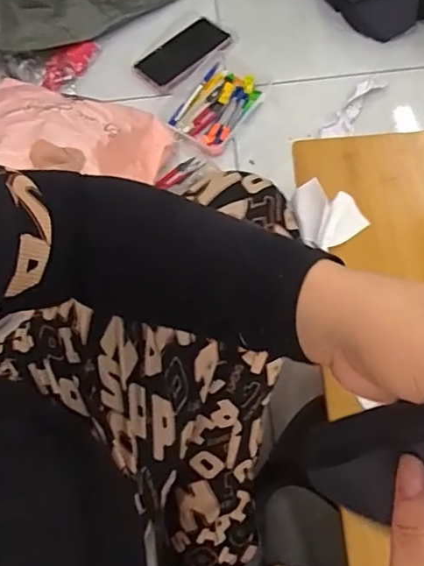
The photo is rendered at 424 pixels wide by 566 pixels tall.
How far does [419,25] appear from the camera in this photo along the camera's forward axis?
0.877 metres

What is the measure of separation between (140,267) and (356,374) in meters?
0.148

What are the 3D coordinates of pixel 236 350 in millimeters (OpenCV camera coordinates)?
(27, 57, 488)

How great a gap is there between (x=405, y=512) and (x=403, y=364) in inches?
2.57

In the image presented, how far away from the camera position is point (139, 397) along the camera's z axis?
45.6 cm

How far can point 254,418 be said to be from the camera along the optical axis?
51.0 centimetres

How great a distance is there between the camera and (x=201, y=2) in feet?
3.136

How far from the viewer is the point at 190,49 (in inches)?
35.64

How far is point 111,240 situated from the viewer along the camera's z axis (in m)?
0.341

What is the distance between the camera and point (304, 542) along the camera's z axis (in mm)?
511

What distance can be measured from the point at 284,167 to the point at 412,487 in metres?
0.658

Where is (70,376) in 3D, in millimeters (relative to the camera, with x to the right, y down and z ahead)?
(-109, 71, 462)

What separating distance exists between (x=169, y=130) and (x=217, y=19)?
0.261 metres

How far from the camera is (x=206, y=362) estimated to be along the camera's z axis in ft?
1.553

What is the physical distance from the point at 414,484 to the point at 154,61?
0.851 meters

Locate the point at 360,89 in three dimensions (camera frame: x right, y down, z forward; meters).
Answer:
(0.249, -0.324, 0.827)

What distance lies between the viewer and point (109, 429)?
448 mm
